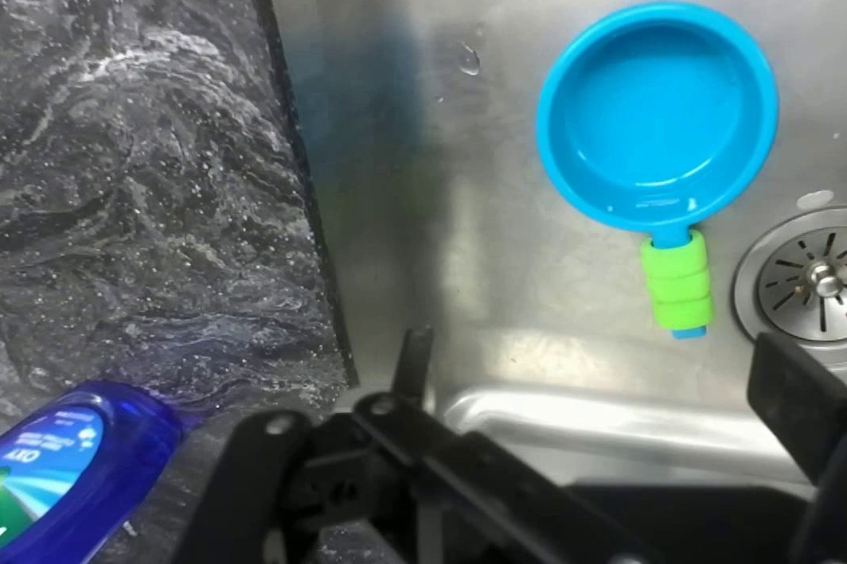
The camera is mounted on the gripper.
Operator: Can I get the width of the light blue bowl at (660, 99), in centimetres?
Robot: roughly 11.6 centimetres
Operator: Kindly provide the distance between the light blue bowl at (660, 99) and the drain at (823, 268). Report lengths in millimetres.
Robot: Straight line: 156 millimetres.
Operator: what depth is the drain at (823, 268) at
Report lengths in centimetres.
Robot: Maybe 37.1 centimetres.
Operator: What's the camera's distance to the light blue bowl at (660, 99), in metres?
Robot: Close to 0.326 metres.
